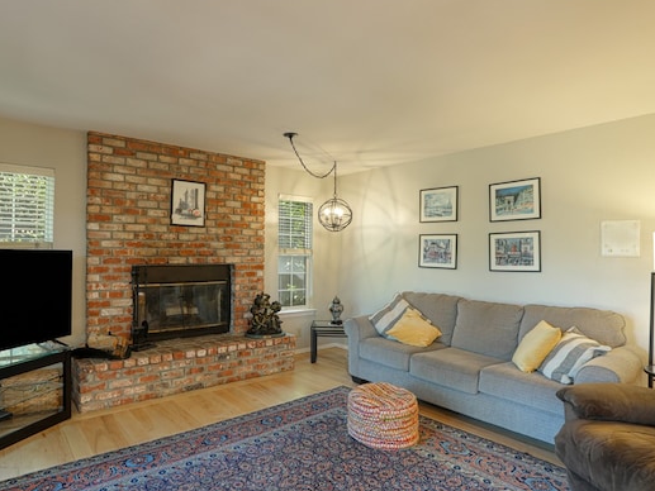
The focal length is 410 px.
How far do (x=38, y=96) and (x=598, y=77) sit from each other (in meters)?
3.75

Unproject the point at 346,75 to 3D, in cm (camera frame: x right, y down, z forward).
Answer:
(11, -105, 258)

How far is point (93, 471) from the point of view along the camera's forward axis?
2.44 metres

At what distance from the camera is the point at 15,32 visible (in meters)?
1.99

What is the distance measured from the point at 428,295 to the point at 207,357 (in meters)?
2.44

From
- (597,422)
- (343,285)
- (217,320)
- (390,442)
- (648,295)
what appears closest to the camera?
(597,422)

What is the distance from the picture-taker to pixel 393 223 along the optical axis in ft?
17.3

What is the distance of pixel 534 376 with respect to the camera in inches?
123

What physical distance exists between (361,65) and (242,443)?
8.59 ft

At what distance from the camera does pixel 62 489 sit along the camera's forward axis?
2251 mm

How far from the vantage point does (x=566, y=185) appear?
3.82 meters

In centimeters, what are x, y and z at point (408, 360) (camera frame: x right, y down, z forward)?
(73, 104, 379)

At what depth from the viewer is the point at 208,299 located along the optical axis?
4578 millimetres

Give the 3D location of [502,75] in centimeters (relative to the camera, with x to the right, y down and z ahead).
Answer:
(106, -104, 261)

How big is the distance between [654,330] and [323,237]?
12.1 feet

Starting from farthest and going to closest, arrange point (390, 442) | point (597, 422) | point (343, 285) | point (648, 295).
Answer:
point (343, 285) → point (648, 295) → point (390, 442) → point (597, 422)

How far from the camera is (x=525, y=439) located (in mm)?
3129

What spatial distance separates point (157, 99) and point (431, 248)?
327 centimetres

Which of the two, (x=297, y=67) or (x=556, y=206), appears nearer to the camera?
(x=297, y=67)

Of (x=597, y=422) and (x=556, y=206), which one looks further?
(x=556, y=206)

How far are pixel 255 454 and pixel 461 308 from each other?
2.47 m

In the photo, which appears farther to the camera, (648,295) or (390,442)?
(648,295)

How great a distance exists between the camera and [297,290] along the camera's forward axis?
5.63 m
